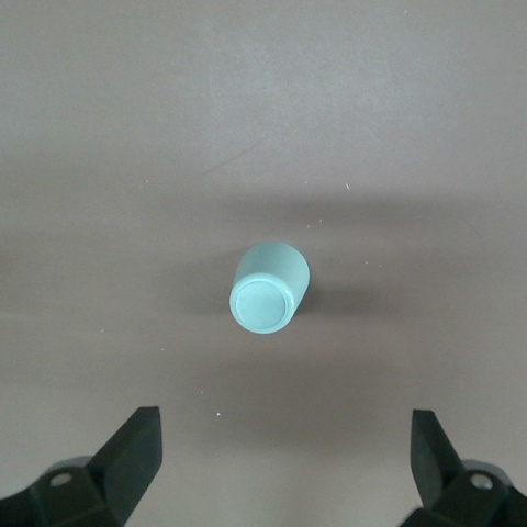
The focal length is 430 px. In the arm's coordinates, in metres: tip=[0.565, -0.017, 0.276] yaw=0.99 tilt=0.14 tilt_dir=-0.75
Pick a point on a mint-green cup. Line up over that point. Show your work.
Mint-green cup: at (269, 289)
Going straight down, the gripper lands at: (311, 255)
Offset right in the image ≈ -0.034 m
Offset up in the image ≈ -0.009 m
Image right, in the arm's axes = (cos(yaw), sin(yaw)) = (cos(0.99), sin(0.99)) = (0.549, 0.836)
Image up, in the arm's axes = (-sin(yaw), cos(yaw)) = (-0.836, 0.549)
Move = offset right × image right + offset up × image up = -0.034 × (0.549, 0.836) + (-0.009) × (-0.836, 0.549) = (-0.011, -0.033) m
Target = tip + move = (0.565, -0.017) + (-0.011, -0.033) = (0.554, -0.050) m
Length of the move = √((-0.011)² + (-0.033)²) = 0.035 m
Already lined up (within 0.02 m)? 0.035 ≥ 0.02, so no
